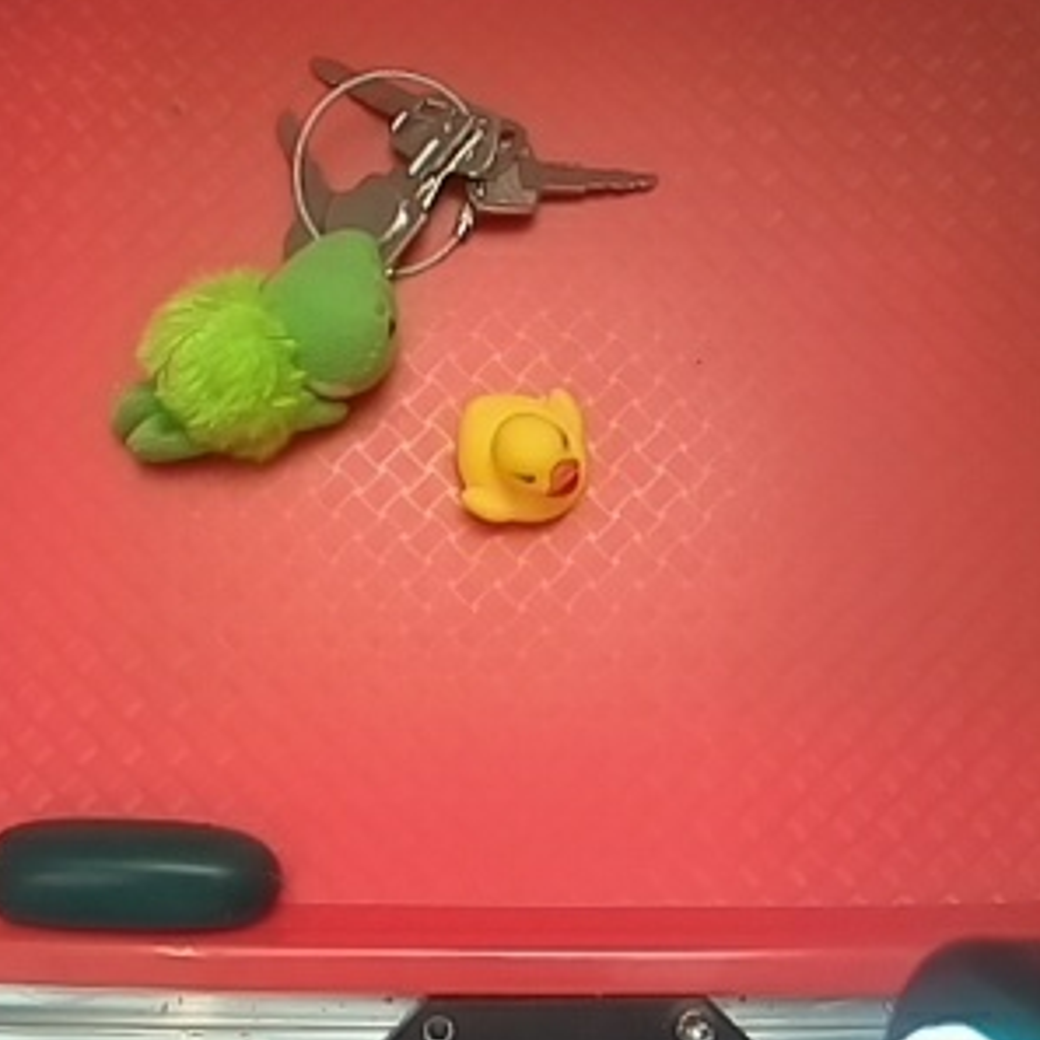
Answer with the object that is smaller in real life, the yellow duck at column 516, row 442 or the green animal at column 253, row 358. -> yellow duck
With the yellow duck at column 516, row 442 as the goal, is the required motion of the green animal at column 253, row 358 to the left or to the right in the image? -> right
